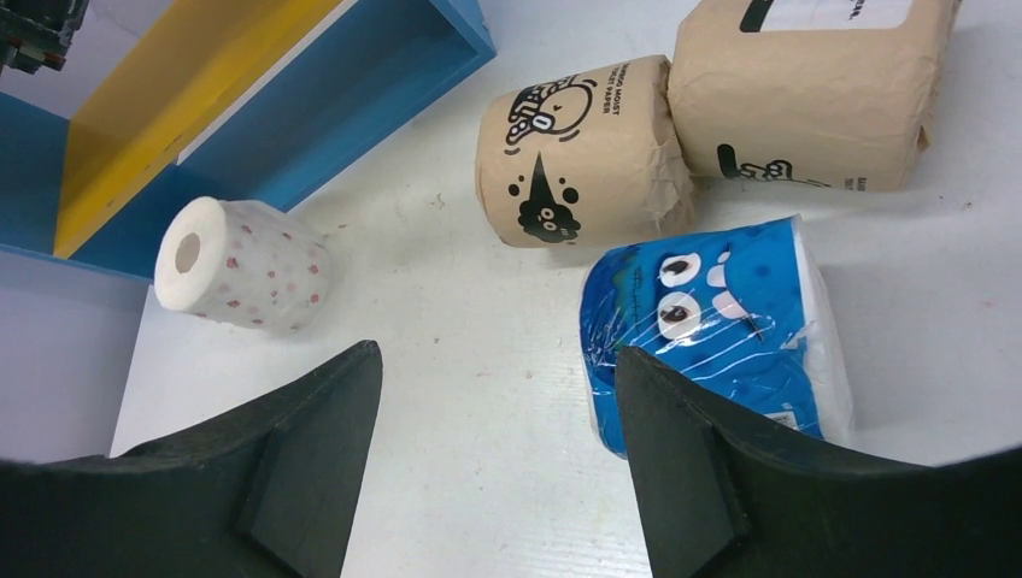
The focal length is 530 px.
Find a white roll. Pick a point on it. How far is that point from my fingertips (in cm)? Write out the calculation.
Where the fingertips would meet: pixel (496, 352), depth ~ 14.9 cm
White roll: pixel (242, 261), depth ~ 44.9 cm
Ahead = object depth - fingertip depth = 44.9 - 14.9 = 30.0 cm
Right of the fingertips ~ -22.5 cm
Down from the fingertips ~ -4.1 cm
Straight-line distance = sqrt(ahead**2 + right**2 + down**2) = sqrt(30.0**2 + (-22.5)**2 + (-4.1)**2) = 37.7 cm
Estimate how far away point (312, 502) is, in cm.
9.6
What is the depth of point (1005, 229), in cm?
26.0
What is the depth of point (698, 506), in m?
0.086
